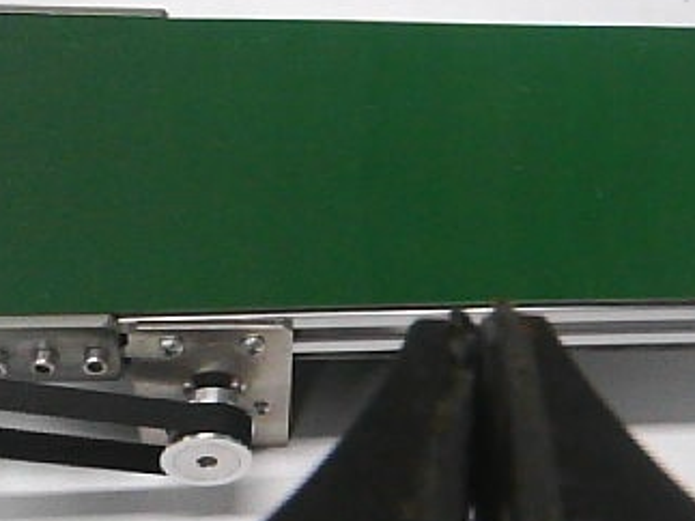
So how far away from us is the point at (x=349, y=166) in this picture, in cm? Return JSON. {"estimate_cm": 37.9}
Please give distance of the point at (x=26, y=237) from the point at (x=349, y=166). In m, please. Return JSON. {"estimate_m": 0.108}
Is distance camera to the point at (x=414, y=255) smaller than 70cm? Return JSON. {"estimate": true}
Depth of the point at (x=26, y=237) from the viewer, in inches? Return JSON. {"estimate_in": 14.0}
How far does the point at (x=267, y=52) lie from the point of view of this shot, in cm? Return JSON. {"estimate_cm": 41.9}
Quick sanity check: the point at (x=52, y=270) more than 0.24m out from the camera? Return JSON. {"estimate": true}
